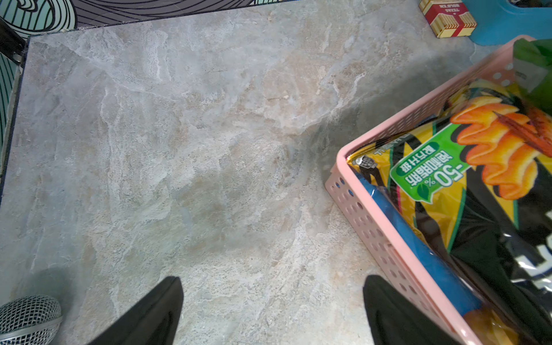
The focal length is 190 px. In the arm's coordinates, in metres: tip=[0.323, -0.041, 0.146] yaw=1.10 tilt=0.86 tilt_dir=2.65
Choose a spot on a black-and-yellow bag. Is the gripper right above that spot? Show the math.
Black-and-yellow bag: at (478, 185)
Where the gripper would land: (269, 270)
Error right in the image: about 0.166 m
Error up in the image: about 0.062 m
Image right, in the arm's axes = (cos(yaw), sin(yaw)) = (cos(1.10), sin(1.10)) = (0.454, 0.891)
Image up, in the arm's axes = (-sin(yaw), cos(yaw)) = (-0.891, 0.454)
Move = error right * image right + error up * image up = 0.166 * (0.454, 0.891) + 0.062 * (-0.891, 0.454) = (0.020, 0.176) m
Goal = tip + move = (0.323, -0.041) + (0.020, 0.176) = (0.343, 0.135) m
Distance to move = sqrt(0.020^2 + 0.176^2) = 0.177 m
Lined up (within 0.02 m)? 0.177 >= 0.02, so no
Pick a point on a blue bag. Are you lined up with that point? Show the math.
Blue bag: at (415, 241)
Where the gripper would land: (269, 270)
Error right in the image: about 0.145 m
Error up in the image: about 0.027 m
Image right, in the arm's axes = (cos(yaw), sin(yaw)) = (cos(1.10), sin(1.10)) = (0.454, 0.891)
Image up, in the arm's axes = (-sin(yaw), cos(yaw)) = (-0.891, 0.454)
Move = error right * image right + error up * image up = 0.145 * (0.454, 0.891) + 0.027 * (-0.891, 0.454) = (0.042, 0.141) m
Goal = tip + move = (0.323, -0.041) + (0.042, 0.141) = (0.365, 0.100) m
Distance to move = sqrt(0.042^2 + 0.141^2) = 0.147 m
Lined up (within 0.02 m)? 0.147 >= 0.02, so no
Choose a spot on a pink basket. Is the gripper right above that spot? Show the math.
Pink basket: at (373, 214)
Where the gripper would land: (269, 270)
Error right in the image: about 0.090 m
Error up in the image: about 0.045 m
Image right, in the arm's axes = (cos(yaw), sin(yaw)) = (cos(1.10), sin(1.10)) = (0.454, 0.891)
Image up, in the arm's axes = (-sin(yaw), cos(yaw)) = (-0.891, 0.454)
Move = error right * image right + error up * image up = 0.090 * (0.454, 0.891) + 0.045 * (-0.891, 0.454) = (0.001, 0.101) m
Goal = tip + move = (0.323, -0.041) + (0.001, 0.101) = (0.324, 0.060) m
Distance to move = sqrt(0.001^2 + 0.101^2) = 0.101 m
Lined up (within 0.02 m)? 0.101 >= 0.02, so no
